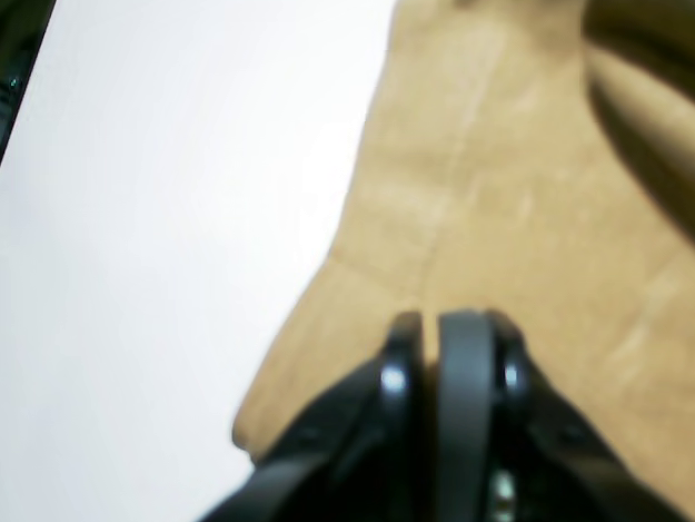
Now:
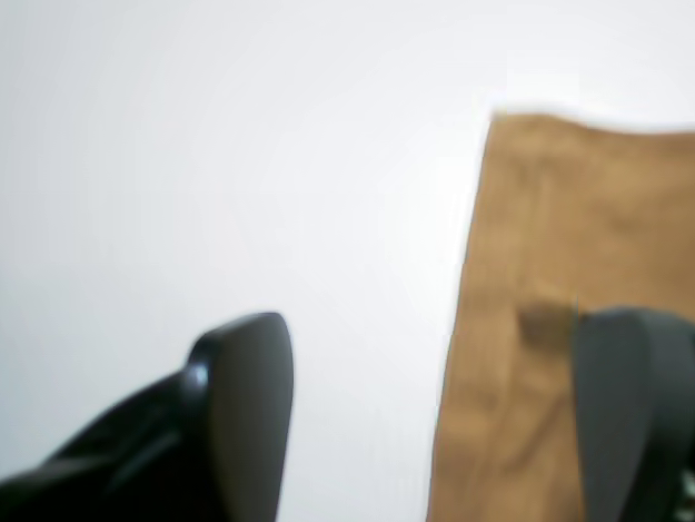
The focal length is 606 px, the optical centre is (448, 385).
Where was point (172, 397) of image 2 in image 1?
on the gripper
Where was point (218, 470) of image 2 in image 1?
on the gripper
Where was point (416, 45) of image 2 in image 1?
out of view
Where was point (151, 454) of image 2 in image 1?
on the gripper
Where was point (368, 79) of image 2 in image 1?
out of view
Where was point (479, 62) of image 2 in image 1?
out of view
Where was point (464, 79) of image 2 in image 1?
out of view
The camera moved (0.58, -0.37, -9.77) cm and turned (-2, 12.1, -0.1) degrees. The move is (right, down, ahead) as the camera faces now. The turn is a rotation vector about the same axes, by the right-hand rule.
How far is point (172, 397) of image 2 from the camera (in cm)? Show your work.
In image 1: it moves with the camera, so can't triangulate
Depth by eye ≈ 8.0 cm
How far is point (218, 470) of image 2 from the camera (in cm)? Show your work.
In image 1: it moves with the camera, so can't triangulate
Depth by eye ≈ 7.9 cm
